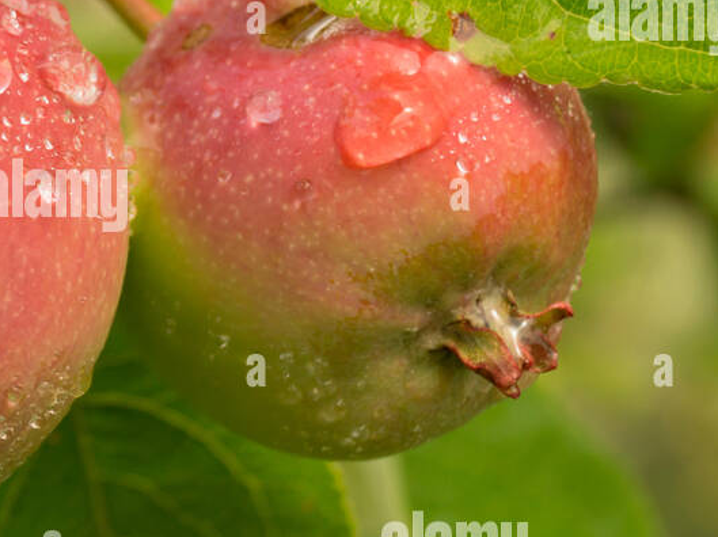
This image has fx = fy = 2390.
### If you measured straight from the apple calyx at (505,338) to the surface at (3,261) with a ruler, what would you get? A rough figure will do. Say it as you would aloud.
Five centimetres.

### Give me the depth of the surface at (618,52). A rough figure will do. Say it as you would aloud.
Twenty-two centimetres.

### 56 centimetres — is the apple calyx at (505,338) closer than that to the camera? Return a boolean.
True

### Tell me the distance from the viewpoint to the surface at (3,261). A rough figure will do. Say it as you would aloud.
Twenty-one centimetres.

